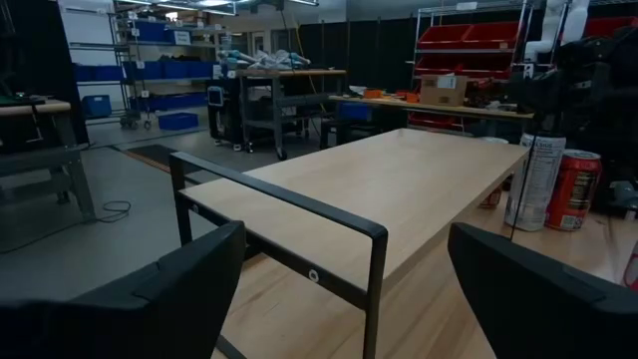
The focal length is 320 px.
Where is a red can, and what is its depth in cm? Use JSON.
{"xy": [581, 168], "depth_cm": 47.1}
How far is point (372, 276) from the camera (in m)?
0.150
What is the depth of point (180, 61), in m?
4.119
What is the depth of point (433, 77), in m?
2.548
